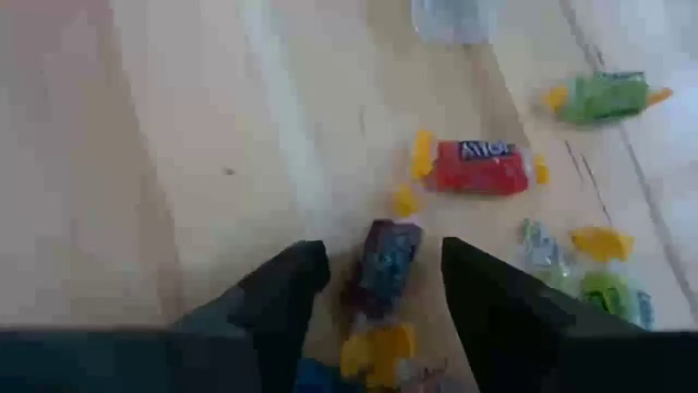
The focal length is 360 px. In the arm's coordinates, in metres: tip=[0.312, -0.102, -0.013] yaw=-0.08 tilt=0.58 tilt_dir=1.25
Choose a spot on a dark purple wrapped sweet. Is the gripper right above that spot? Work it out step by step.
Dark purple wrapped sweet: pixel (383, 259)
Going straight down, the gripper lands at: (385, 258)
Offset right in the image ≈ -0.002 m
Offset up in the image ≈ 0.000 m
Image right, in the arm's axes = (cos(yaw), sin(yaw)) = (cos(-0.08), sin(-0.08)) = (0.997, -0.080)
Image up, in the arm's axes = (-sin(yaw), cos(yaw)) = (0.080, 0.997)
Move = offset right · image right + offset up · image up = -0.002 · (0.997, -0.080) + 0.000 · (0.080, 0.997) = (-0.002, 0.000) m
New position = tip + move = (0.312, -0.102) + (-0.002, 0.000) = (0.310, -0.102) m
Length of the move = √((-0.002)² + 0.000²) = 0.002 m
Lined up (within 0.02 m)? 0.002 < 0.02, so yes
